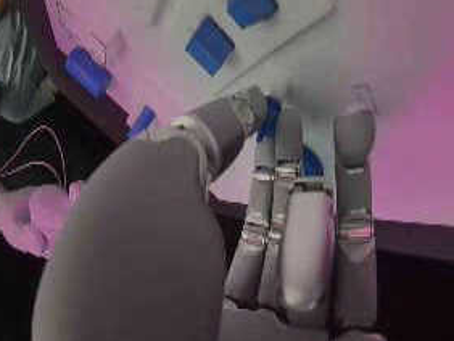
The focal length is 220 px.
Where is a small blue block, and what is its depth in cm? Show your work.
Position in the image: (210, 47)
Edges: (195, 30), (224, 60)
Size in pixels = √((224 - 195)² + (60 - 30)²) = 42 px
True size ≈ 2.1 cm
Depth = focal length · true size / size in pixels = 220 · 2.1 / 42 = 11.0 cm
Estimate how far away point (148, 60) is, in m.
0.189
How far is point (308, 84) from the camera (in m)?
0.116
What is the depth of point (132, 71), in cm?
22.4
